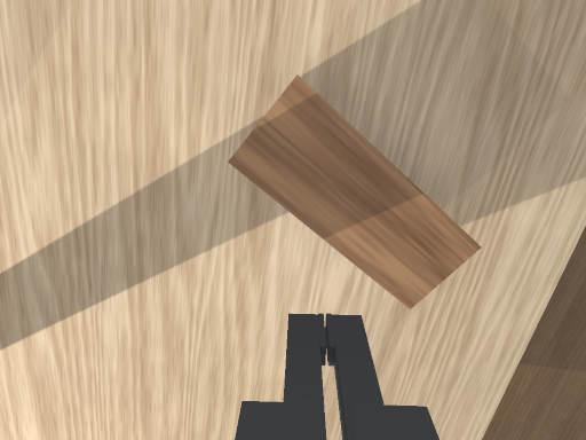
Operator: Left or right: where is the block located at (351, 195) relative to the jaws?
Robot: It's right for the block located at (351, 195).
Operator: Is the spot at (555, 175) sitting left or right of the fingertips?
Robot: Confirmed: right.
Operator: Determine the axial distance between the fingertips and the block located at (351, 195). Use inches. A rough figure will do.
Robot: Around 3 in to go.
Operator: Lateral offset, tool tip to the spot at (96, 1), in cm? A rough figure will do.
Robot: 14 cm to the left, roughly.
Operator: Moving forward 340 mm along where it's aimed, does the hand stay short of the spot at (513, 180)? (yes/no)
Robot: no
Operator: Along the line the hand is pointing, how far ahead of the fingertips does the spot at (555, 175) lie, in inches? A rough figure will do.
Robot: Around 6 in forward.
